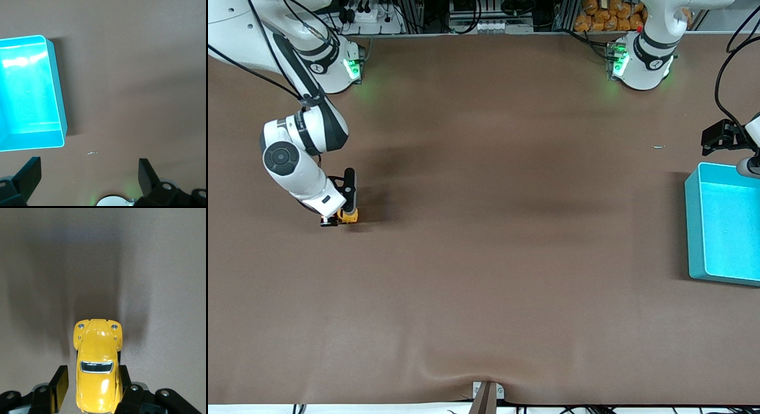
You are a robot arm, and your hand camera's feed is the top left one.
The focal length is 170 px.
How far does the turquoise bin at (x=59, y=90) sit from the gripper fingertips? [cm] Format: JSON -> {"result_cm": 39.7}
